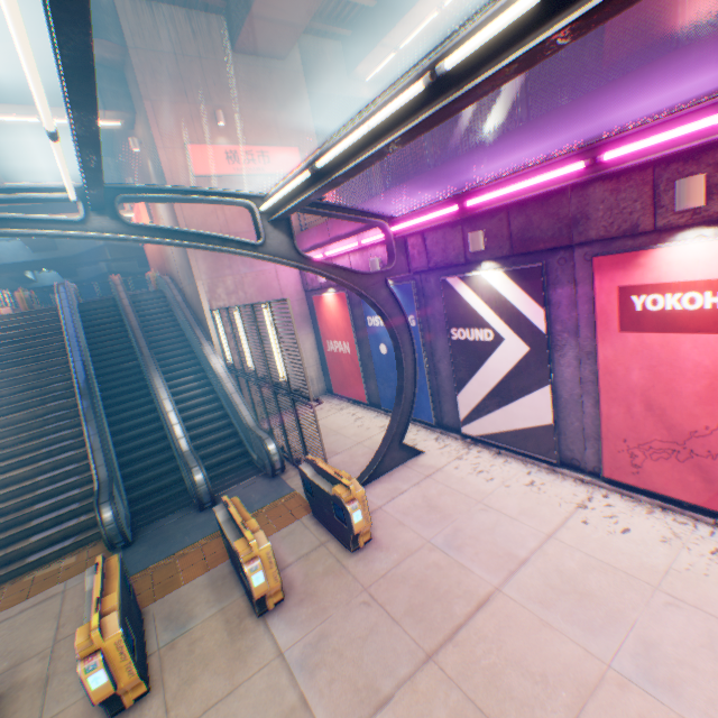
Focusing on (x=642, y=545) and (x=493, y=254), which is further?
(x=493, y=254)

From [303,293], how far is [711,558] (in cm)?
1424

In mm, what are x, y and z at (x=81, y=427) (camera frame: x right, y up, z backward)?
(-8375, -2081, -10828)

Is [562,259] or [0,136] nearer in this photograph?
[562,259]

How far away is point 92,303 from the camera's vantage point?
15711mm

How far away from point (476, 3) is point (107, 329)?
21.6 m

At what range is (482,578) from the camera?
5.78 meters

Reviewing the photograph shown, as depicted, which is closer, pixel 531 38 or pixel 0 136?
pixel 531 38

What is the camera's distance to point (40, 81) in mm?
2729

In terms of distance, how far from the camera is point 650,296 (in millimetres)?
5719

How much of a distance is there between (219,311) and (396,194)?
7178 millimetres

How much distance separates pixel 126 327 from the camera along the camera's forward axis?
15.1 metres

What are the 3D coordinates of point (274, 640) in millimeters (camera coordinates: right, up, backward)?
(-1285, -4263, -5445)

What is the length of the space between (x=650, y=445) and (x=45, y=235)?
10.3 metres

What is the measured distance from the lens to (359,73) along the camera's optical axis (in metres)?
16.4

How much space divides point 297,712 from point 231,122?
16677 mm

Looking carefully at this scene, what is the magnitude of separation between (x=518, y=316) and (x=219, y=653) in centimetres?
800

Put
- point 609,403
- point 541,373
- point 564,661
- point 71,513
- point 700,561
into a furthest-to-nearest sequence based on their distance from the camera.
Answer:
point 71,513 → point 541,373 → point 609,403 → point 700,561 → point 564,661

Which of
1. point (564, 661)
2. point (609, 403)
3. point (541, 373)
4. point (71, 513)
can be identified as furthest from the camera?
point (71, 513)

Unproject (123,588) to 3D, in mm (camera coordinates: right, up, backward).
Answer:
(-3642, -3555, -5562)

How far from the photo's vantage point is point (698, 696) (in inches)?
153

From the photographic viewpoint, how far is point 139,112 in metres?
13.1

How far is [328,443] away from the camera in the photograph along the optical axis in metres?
11.7
